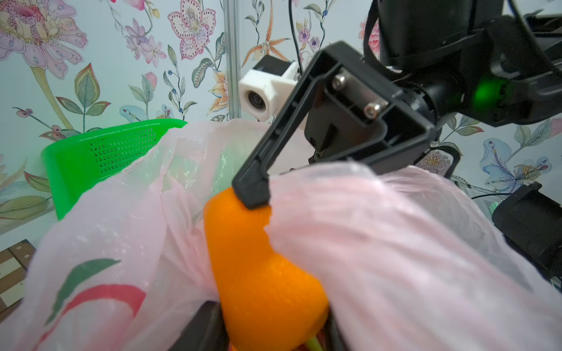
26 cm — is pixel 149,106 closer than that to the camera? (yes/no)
No
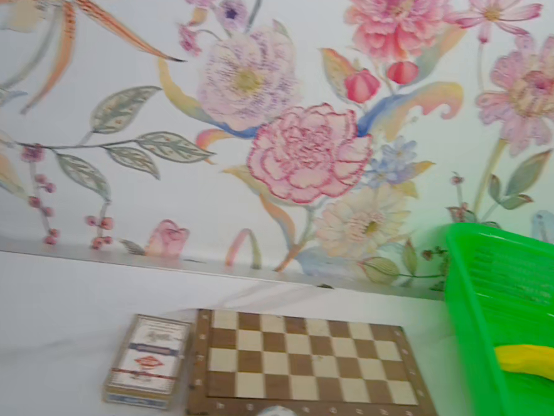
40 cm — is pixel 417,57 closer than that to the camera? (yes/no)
No
